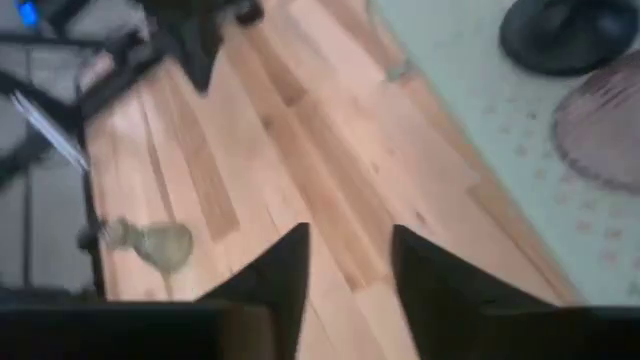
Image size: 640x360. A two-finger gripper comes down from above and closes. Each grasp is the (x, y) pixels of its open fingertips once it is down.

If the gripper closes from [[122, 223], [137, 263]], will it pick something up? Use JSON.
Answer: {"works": true}

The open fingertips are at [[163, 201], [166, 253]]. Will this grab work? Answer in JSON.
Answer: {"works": false, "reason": "misses"}

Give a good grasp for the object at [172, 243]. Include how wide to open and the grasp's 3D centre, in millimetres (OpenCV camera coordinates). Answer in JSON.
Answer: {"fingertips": [[134, 264], [136, 211]], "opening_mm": 68, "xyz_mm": [-225, 67, 392]}

